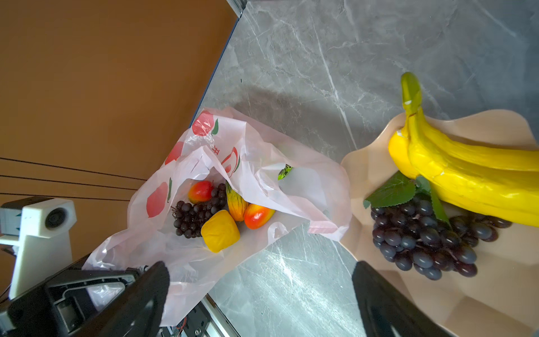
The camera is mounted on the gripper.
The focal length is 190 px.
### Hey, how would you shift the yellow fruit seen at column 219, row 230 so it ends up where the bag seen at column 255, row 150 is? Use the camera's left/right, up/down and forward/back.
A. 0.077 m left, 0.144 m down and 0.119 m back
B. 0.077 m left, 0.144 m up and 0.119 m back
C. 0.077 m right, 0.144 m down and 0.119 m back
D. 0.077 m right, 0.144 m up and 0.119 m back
D

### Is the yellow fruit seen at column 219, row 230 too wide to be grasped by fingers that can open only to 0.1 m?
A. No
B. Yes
A

